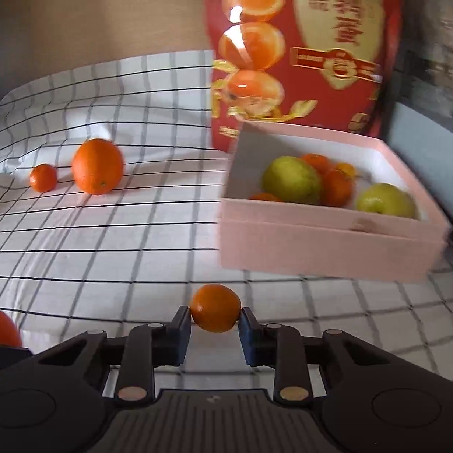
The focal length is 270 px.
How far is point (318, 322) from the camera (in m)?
0.19
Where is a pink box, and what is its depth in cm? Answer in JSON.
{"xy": [284, 238], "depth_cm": 19.8}
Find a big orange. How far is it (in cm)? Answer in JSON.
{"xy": [98, 162], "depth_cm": 29.0}
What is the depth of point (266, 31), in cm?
26.1
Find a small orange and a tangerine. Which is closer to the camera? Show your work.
Small orange: pixel (215, 308), depth ≈ 12.6 cm
Tangerine: pixel (338, 185), depth ≈ 26.8 cm
Compare the depths: 12.6 < 26.8
Closer: small orange
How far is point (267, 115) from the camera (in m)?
0.33
